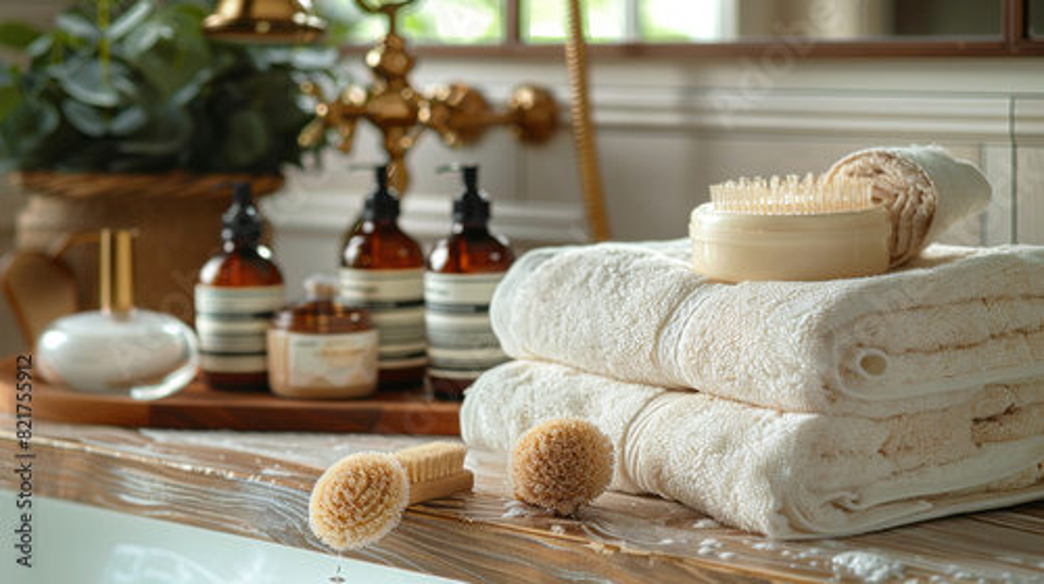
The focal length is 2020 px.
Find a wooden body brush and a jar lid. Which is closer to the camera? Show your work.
Wooden body brush: at (383, 491), depth ≈ 123.8 cm
Jar lid: at (322, 309), depth ≈ 152.4 cm
Depths: 123.8 < 152.4
Answer: wooden body brush
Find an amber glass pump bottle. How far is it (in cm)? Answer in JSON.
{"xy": [464, 293], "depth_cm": 150.9}
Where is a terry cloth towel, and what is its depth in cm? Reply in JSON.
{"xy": [917, 192], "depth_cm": 131.0}
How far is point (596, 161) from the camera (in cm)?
185.5
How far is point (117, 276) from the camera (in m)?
1.600
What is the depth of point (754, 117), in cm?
174.7
